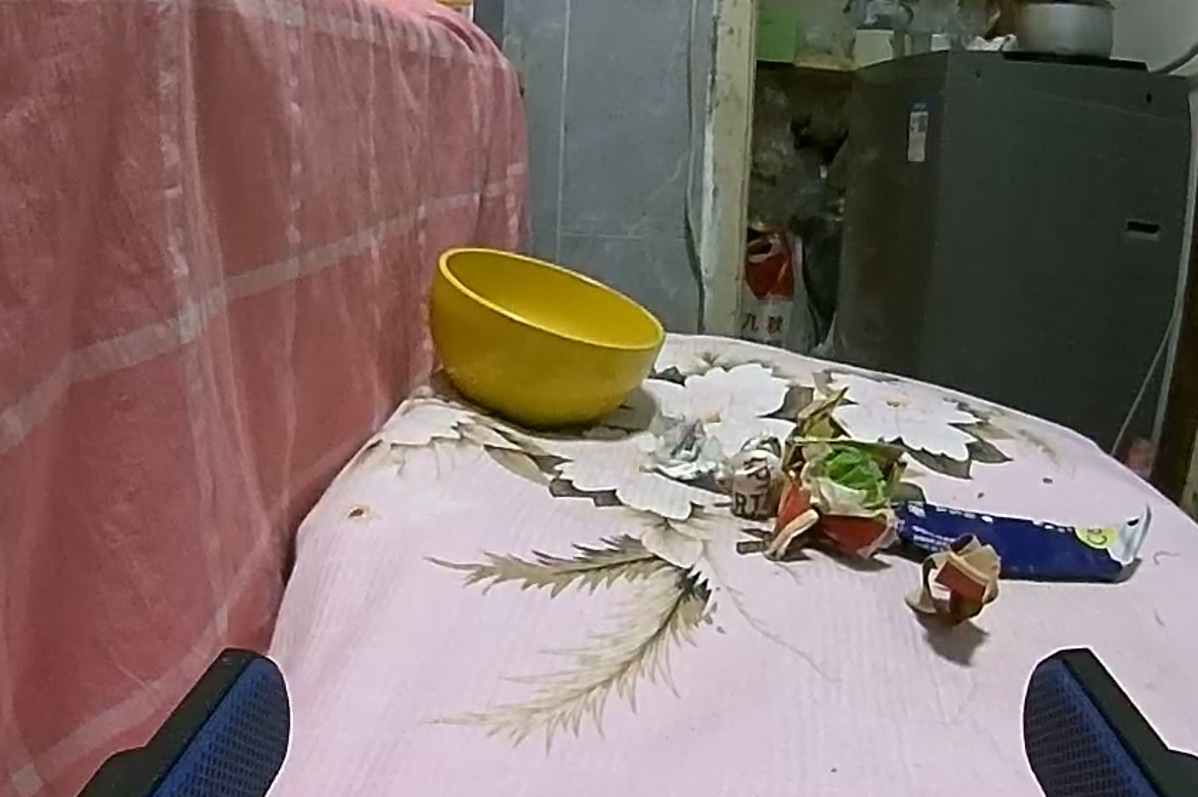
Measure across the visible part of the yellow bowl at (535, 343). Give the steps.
Actual span ≈ 12.3 cm
Opposite edges: (430, 299), (638, 384)
Span in pixels = √((638 - 430)² + (384 - 299)²) = 225 px
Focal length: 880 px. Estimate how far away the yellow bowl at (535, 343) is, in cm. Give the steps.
Distance from the camera = focal length · actual span / span in pixels = 880 · 12.3 / 225 = 48.1 cm
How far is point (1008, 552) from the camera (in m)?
0.380
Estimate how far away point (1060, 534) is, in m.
0.390
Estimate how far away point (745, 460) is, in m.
0.427
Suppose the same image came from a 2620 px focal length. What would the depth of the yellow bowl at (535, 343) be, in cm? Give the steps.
Distance from the camera = focal length · actual span / span in pixels = 2620 · 12.3 / 225 = 143.2 cm
